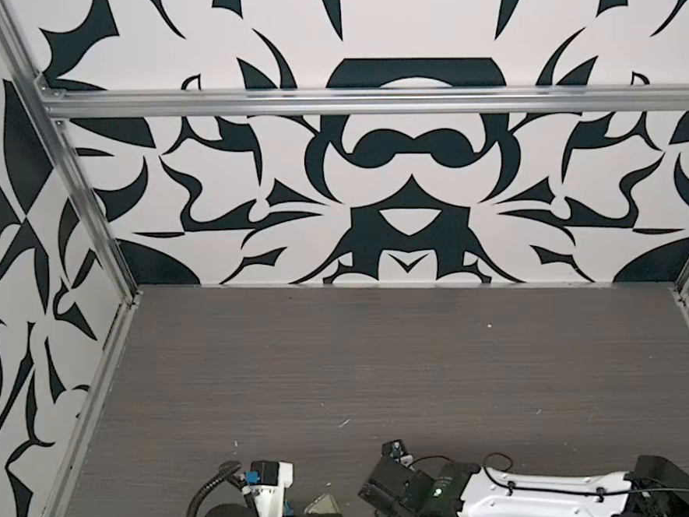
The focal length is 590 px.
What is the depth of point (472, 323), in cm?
117.6
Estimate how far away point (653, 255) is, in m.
1.211
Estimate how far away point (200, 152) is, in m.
1.036
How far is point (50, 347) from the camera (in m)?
0.998
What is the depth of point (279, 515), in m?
0.727
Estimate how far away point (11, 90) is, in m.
0.902
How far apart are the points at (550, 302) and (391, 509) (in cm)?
69.6
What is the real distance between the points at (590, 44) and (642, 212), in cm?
36.2
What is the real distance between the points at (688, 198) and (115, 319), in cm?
117.3
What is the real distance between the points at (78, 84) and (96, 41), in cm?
8.8
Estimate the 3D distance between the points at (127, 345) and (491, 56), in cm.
85.5
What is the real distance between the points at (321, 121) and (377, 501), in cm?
64.4
